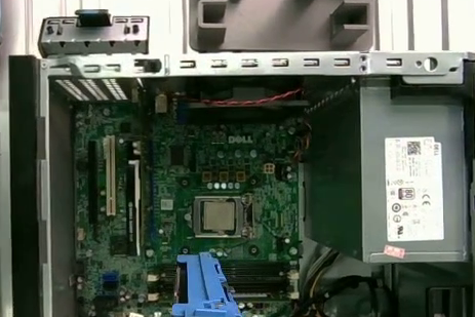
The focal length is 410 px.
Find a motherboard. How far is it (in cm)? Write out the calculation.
Location: (170, 186)
Edge pixels: (76, 211), (298, 209)
Span in the image = sqrt((298 - 76)^2 + (211 - 209)^2) = 222 px
Physical span ≈ 24.3 cm
Depth = focal length * physical span / span in the image = 410 * 24.3 / 222 = 44.9 cm
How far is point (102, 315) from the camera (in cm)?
38.5
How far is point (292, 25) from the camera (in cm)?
45.2
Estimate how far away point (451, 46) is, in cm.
46.0
